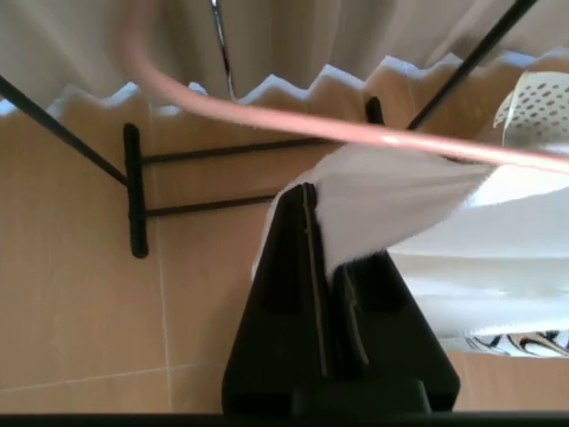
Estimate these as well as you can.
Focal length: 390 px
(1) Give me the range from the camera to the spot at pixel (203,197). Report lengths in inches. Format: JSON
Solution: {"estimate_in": 46.0}
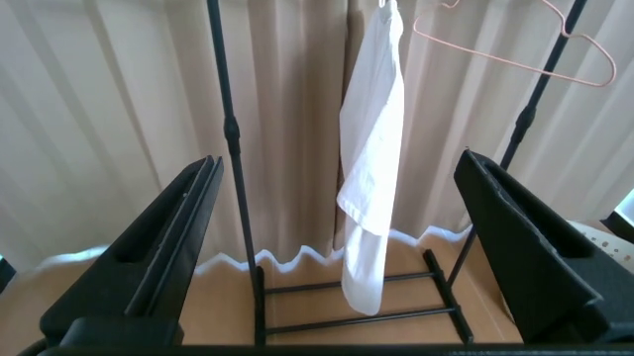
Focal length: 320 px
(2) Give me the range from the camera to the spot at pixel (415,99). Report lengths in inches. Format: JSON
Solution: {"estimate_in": 42.8}
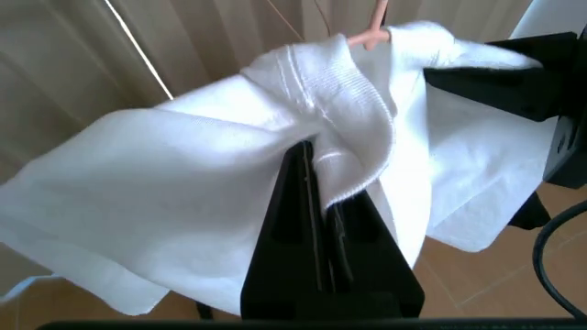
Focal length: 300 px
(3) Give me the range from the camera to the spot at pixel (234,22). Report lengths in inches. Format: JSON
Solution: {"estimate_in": 29.5}
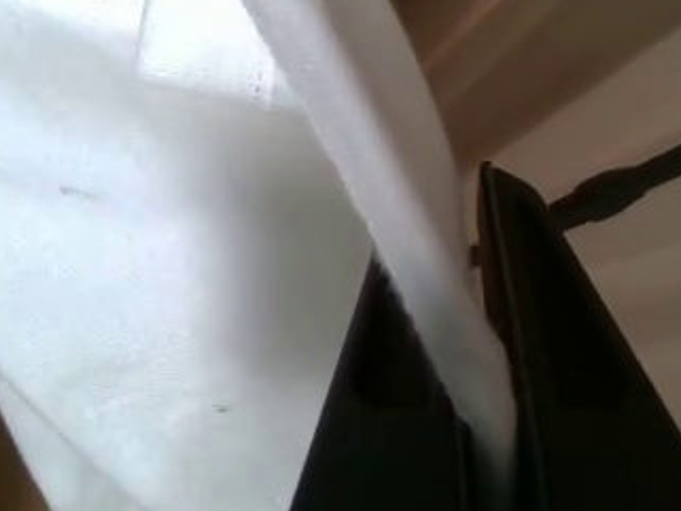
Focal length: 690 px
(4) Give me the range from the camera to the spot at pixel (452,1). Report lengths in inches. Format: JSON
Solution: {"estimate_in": 34.7}
